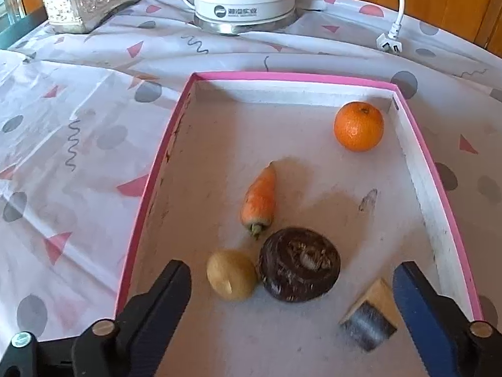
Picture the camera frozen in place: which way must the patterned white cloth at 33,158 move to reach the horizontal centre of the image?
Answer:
right
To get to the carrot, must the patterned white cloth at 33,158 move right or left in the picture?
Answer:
right
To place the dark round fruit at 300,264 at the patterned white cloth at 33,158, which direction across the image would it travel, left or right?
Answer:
left
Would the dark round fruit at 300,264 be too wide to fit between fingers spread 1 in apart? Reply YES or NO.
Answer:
YES
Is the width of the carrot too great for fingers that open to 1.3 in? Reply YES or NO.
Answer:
NO
